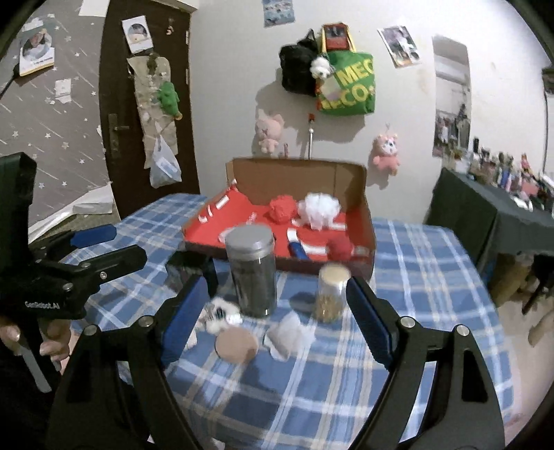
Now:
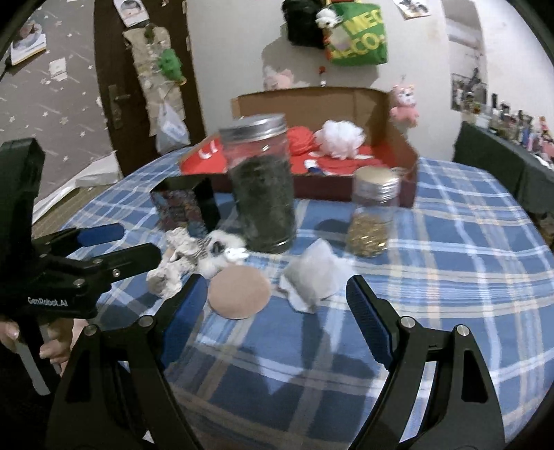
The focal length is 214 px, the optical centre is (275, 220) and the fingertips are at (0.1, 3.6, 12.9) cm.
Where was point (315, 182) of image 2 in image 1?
[293, 263]
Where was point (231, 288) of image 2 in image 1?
[231, 344]
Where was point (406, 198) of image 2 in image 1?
[364, 275]
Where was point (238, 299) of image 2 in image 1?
[236, 351]
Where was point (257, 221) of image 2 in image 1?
[248, 293]
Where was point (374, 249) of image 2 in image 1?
[331, 317]
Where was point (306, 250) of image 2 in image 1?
[283, 319]
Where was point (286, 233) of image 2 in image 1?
[269, 304]
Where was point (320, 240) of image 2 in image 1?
[293, 312]
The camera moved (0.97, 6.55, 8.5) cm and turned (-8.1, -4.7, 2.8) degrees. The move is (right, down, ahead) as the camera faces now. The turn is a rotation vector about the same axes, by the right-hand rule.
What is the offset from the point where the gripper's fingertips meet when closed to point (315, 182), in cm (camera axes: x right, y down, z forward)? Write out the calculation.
Same point in image 1: (293, 263)
Lens distortion: small
With the camera's turn undone = (293, 263) rotated by (8.1, 4.7, -2.8) degrees = (312, 231)
Parallax in y = 231 - 182 = 49 px
Pixels from centre = 231 - 220 = 11 px
Depth = (focal length · move down - pixels from centre · move ahead) / parallax = (214 · 6.55 - 11 · 8.5) / 49 = (1401.7 - 93.5) / 49 = 1308.2 / 49 = 26.7 cm
Right of the camera ≈ 5.2 cm
Down from the camera ≈ -4.9 cm
From the fingertips = (right, down, depth) - fingertips = (5.2, -4.9, 26.7) - (0.1, 3.6, 12.9) = (5.1, -8.5, 13.8) cm
Would closing now pinch that exact spot? no
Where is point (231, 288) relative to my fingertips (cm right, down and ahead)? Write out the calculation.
Same point in image 1: (231, 344)
Lens distortion: too large to triangulate
Depth ≈ 17.1 cm
Right of the camera ≈ -3.7 cm
Down from the camera ≈ 5.7 cm
From the fingertips = (right, down, depth) - fingertips = (-3.7, 5.7, 17.1) - (0.1, 3.6, 12.9) = (-3.8, 2.1, 4.2) cm
Would closing now pinch that exact spot? no
